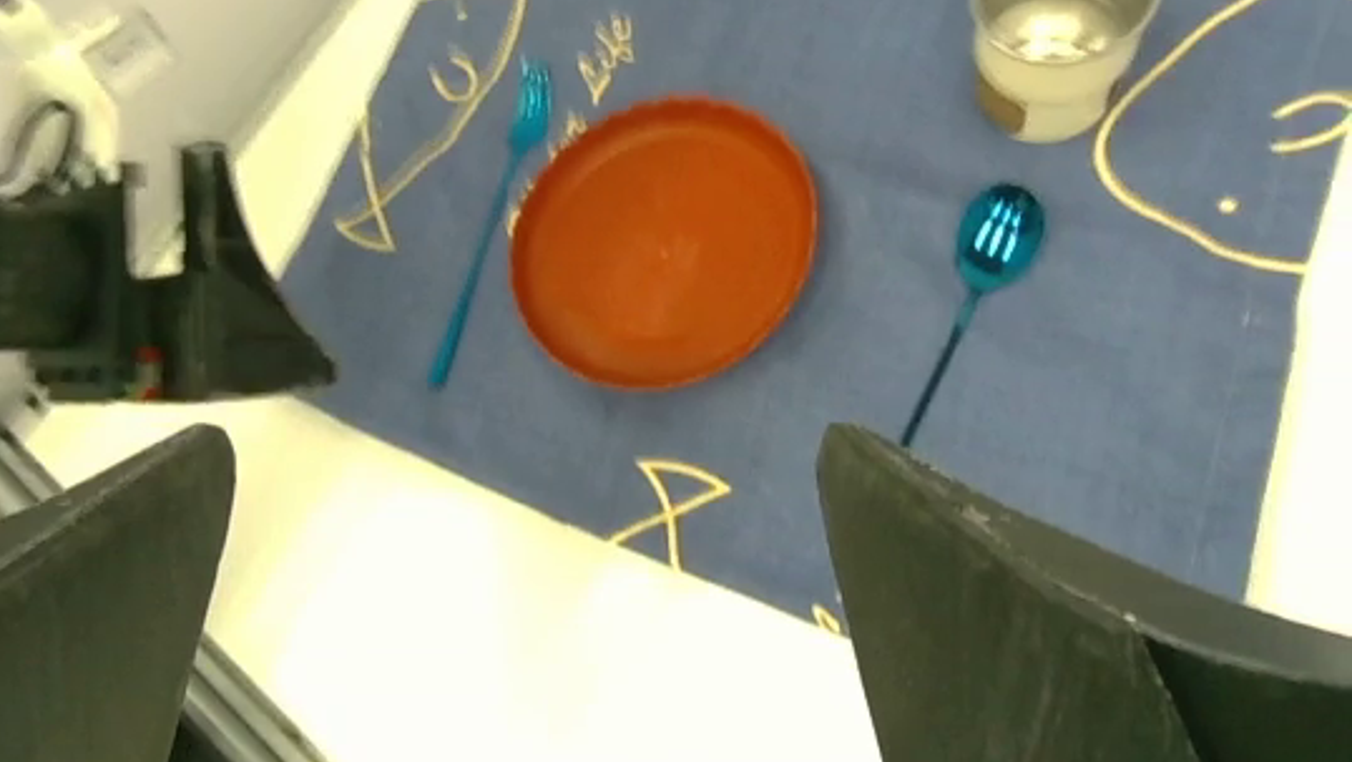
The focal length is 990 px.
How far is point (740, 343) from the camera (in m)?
0.513
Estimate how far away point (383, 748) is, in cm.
50.5
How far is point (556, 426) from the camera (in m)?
0.537
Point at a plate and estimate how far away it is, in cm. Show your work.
Location: (667, 237)
Opposite edges: (511, 242), (817, 242)
Apparent size = 817 - 511 = 306 px
Actual size ≈ 17.5 cm
Depth = focal length * actual size / apparent size = 990 * 17.5 / 306 = 56.6 cm
